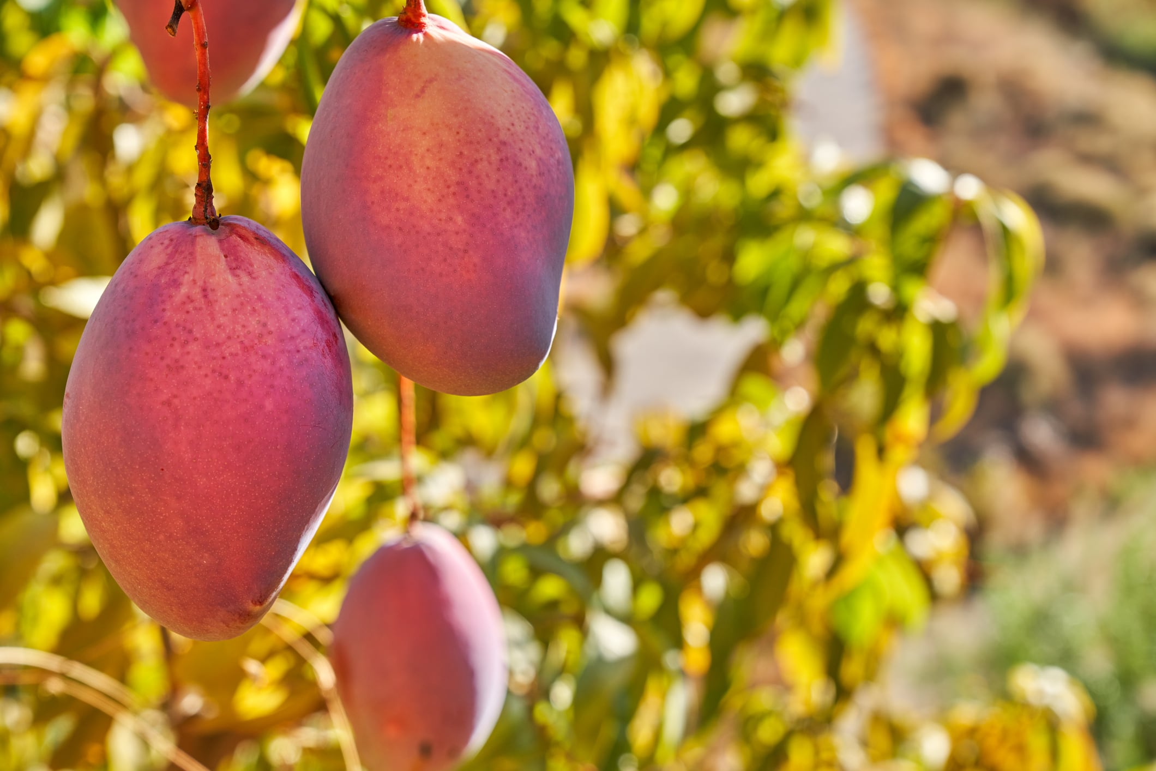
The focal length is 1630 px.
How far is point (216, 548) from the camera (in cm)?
50.5
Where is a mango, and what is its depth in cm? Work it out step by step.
Pixel: (208, 421)
Edge pixels: (191, 636), (222, 220)
Span in the image = √((222 - 191)² + (636 - 220)²) = 417 px
True span ≈ 12.9 cm
Depth = focal length · true span / span in the image = 1630 · 12.9 / 417 = 50.4 cm
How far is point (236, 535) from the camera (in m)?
0.50
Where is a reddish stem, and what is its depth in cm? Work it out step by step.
Pixel: (408, 445)
Edge pixels: (402, 374), (411, 525)
Span in the image = √((411 - 402)² + (525 - 374)²) = 151 px
True span ≈ 5.8 cm
Depth = focal length · true span / span in the image = 1630 · 5.8 / 151 = 62.6 cm
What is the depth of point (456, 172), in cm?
52.6
